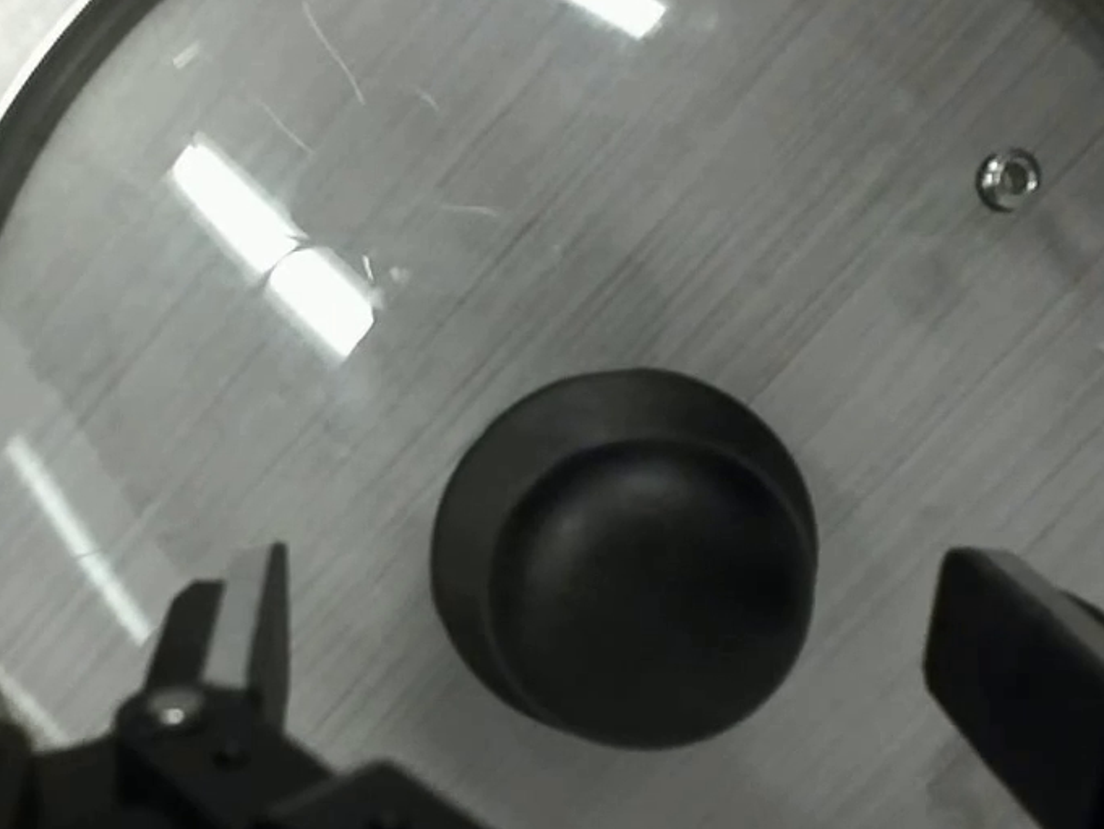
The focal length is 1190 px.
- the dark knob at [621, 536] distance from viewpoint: 6 inches.
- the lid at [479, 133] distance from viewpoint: 8 inches.
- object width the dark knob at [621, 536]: 2 inches.
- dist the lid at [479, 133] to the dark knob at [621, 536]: 3 inches.
